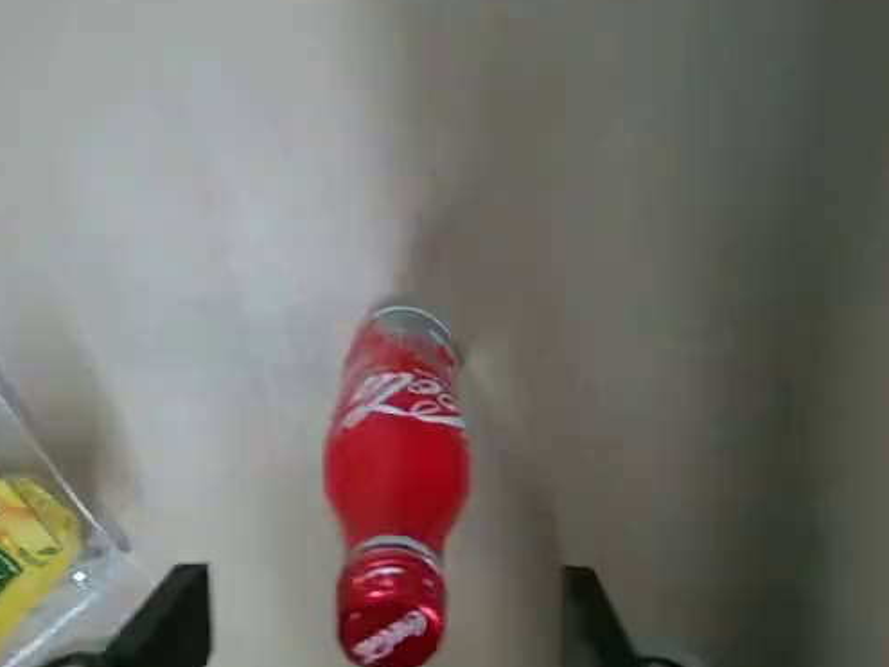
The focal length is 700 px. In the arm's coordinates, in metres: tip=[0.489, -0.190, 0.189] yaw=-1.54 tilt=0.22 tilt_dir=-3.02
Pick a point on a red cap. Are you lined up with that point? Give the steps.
Red cap: at (392, 610)
Where the gripper would land: (398, 434)
Error right in the image: about 0.000 m
Error up in the image: about -0.018 m
Image right, in the arm's axes = (cos(yaw), sin(yaw)) = (cos(-1.54), sin(-1.54)) = (0.031, -1.000)
Image up, in the arm's axes = (-sin(yaw), cos(yaw)) = (1.000, 0.031)
Move = error right * image right + error up * image up = 0.000 * (0.031, -1.000) + (-0.018) * (1.000, 0.031) = (-0.018, -0.001) m
Target = tip + move = (0.489, -0.190) + (-0.018, -0.001) = (0.471, -0.191) m
Length of the move = sqrt((-0.018)^2 + (-0.001)^2) = 0.018 m
Lined up (within 0.02 m)? 0.018 < 0.02, so yes
